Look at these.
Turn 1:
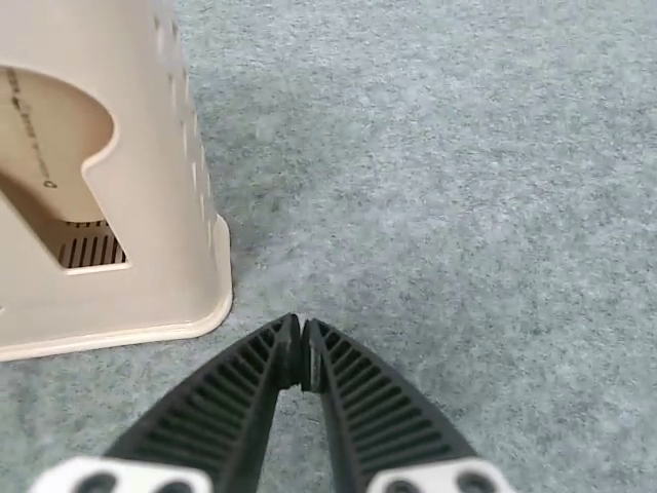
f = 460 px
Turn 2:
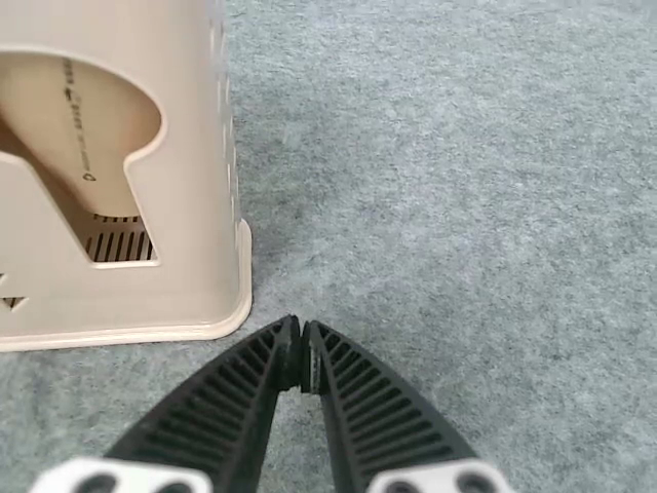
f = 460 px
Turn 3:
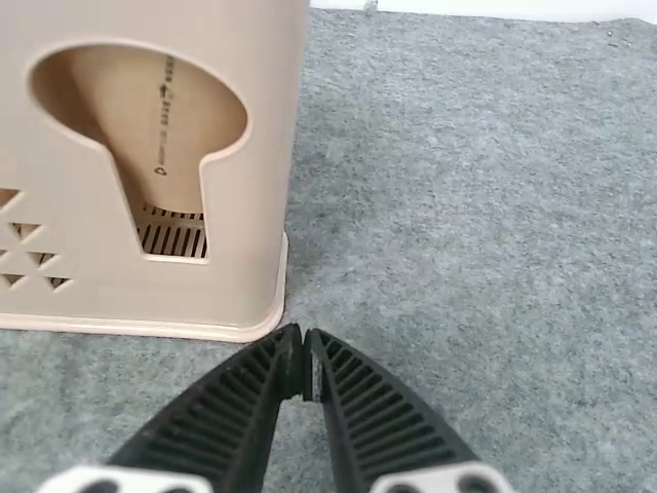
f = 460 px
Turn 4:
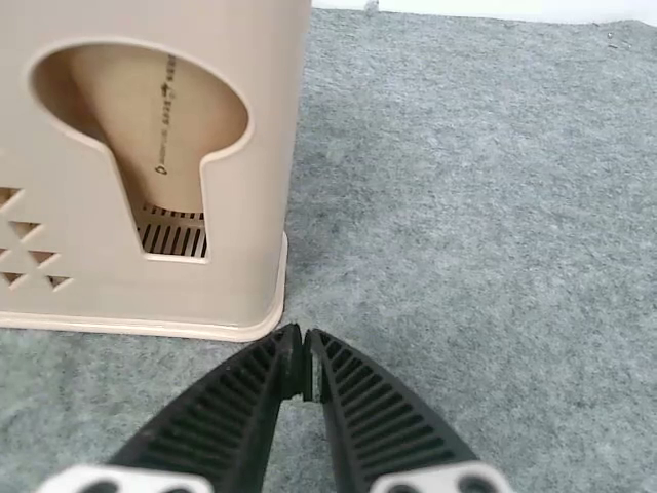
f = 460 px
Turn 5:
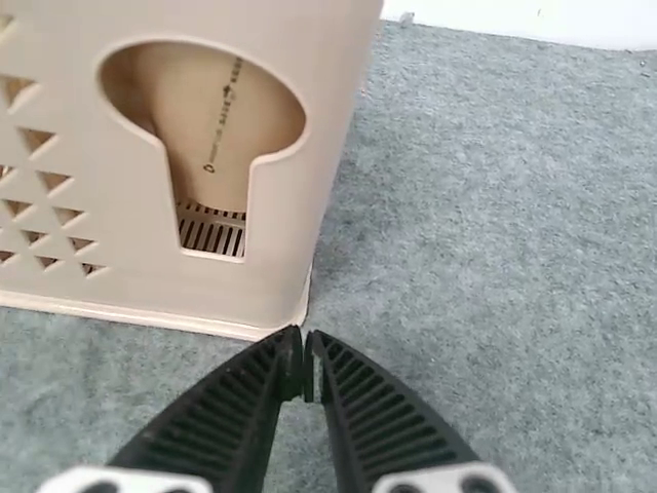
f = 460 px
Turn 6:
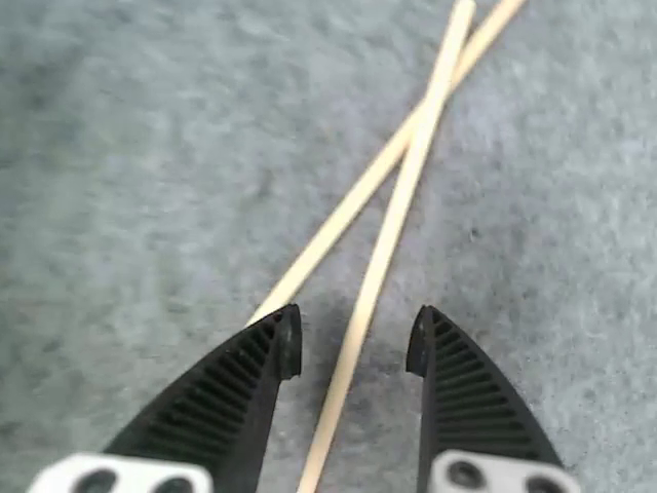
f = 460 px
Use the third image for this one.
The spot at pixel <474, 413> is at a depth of 17.8 centimeters.
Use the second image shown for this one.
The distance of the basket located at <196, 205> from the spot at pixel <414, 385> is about 11.0 centimeters.
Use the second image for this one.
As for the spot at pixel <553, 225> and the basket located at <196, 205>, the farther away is the spot at pixel <553, 225>.
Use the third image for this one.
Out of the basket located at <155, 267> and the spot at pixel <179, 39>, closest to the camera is the spot at pixel <179, 39>.
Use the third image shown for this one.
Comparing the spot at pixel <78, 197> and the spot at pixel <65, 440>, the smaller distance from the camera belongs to the spot at pixel <78, 197>.
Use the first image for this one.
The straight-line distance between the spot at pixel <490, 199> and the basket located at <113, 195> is 17.4 centimeters.
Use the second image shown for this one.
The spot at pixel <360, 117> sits 26.9 centimeters from the camera.
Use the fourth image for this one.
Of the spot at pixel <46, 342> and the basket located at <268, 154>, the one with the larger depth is the spot at pixel <46, 342>.
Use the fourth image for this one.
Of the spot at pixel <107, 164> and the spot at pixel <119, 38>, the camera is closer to the spot at pixel <119, 38>.
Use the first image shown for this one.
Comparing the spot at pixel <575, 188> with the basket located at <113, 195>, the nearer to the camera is the basket located at <113, 195>.
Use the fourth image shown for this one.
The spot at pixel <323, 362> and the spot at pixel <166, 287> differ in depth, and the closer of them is the spot at pixel <323, 362>.
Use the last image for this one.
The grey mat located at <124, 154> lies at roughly 14.6 centimeters from the camera.
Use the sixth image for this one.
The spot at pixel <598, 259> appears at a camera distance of 18.0 centimeters.
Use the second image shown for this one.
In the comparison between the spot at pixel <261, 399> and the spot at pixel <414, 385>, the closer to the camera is the spot at pixel <261, 399>.
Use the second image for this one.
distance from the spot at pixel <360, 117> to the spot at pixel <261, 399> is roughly 20.3 centimeters
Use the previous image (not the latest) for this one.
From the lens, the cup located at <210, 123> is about 11.5 centimeters away.
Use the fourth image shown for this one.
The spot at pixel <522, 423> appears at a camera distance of 17.8 centimeters.
